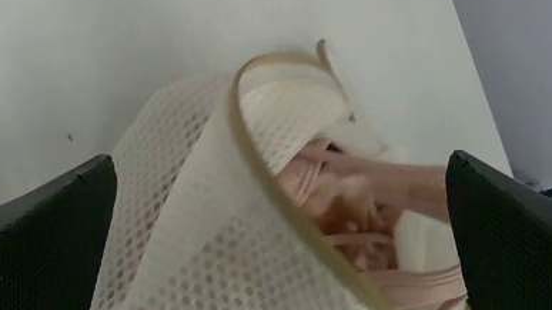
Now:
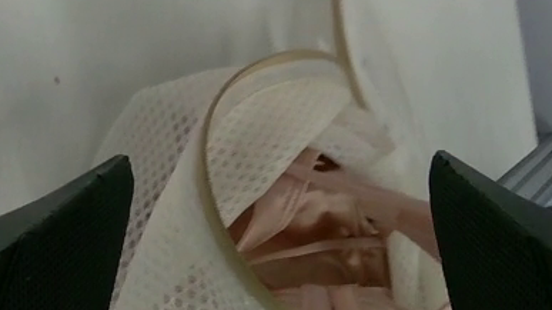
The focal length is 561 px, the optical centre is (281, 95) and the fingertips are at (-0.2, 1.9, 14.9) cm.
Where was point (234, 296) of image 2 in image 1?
[280, 244]
